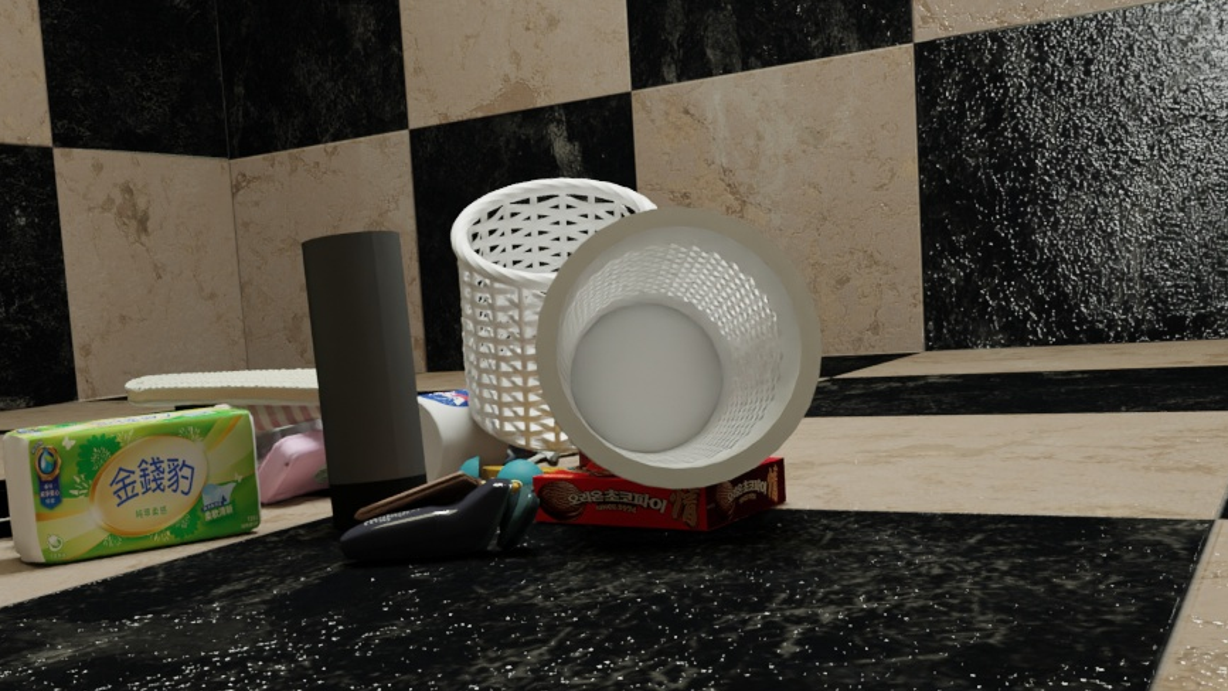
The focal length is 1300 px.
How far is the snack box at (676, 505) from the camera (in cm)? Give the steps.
Endpoints: (540, 505), (785, 491)
True size ≈ 19.6 cm
Apparent size = √((785 - 540)² + (505 - 491)²) = 245 px
Distance from the camera = focal length × true size / apparent size = 1300 × 19.6 / 245 = 104.0 cm
